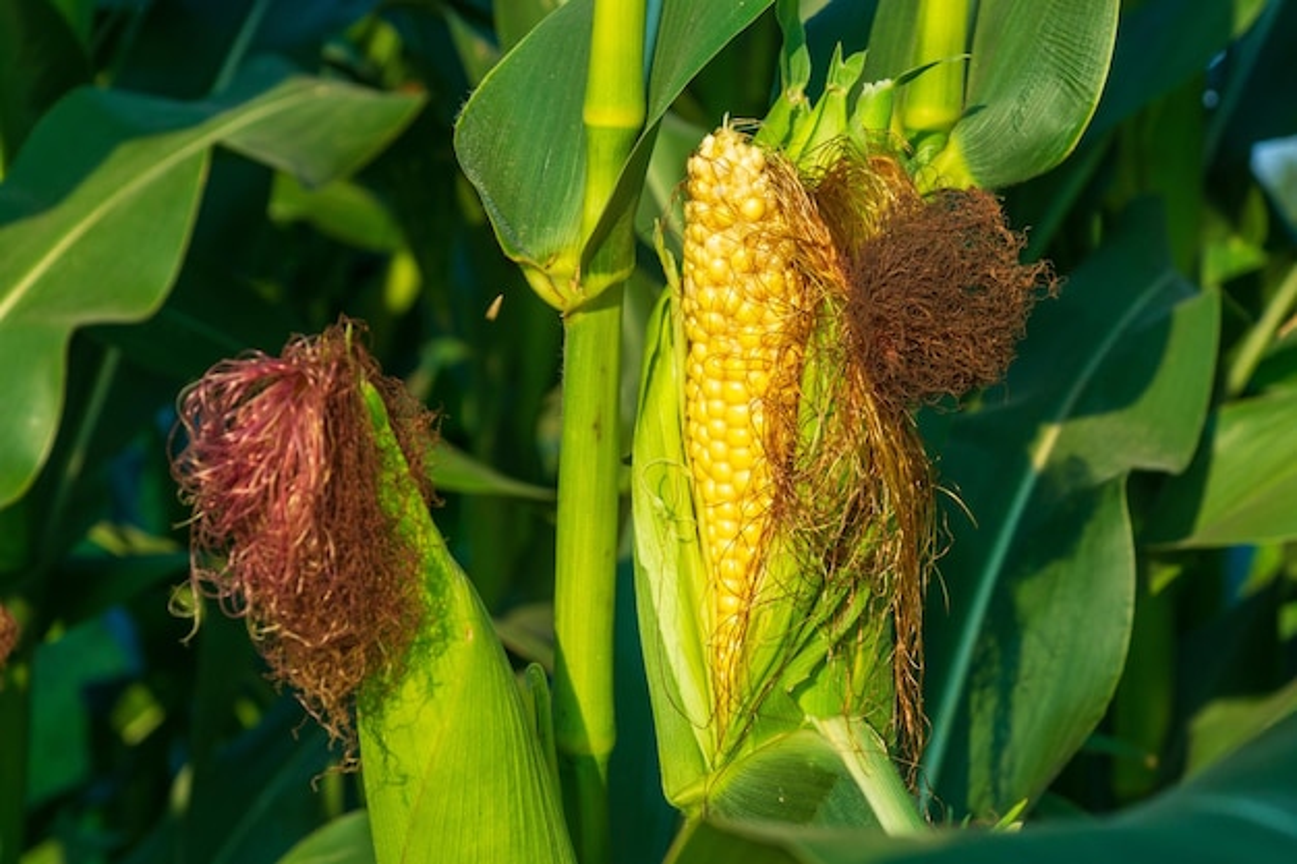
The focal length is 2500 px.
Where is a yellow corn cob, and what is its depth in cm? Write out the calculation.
Location: (732, 367)
Edges: (724, 703), (736, 135)
Apparent size = √((736 - 724)² + (703 - 135)²) = 568 px
Real size ≈ 17.9 cm
Depth = focal length · real size / apparent size = 2500 · 17.9 / 568 = 78.8 cm
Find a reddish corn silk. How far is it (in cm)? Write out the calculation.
Location: (305, 514)
Edges: (276, 357), (351, 746)
Apparent size = √((351 - 276)² + (746 - 357)²) = 396 px
Real size ≈ 12.5 cm
Depth = focal length · real size / apparent size = 2500 · 12.5 / 396 = 78.9 cm
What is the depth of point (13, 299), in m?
1.112
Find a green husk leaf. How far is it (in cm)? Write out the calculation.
Location: (672, 568)
Edges: (664, 295), (684, 804)
Apparent size = √((684 - 664)² + (804 - 295)²) = 509 px
Real size ≈ 16.8 cm
Depth = focal length · real size / apparent size = 2500 · 16.8 / 509 = 82.5 cm
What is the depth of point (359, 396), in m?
0.784
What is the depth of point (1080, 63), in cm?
87.7
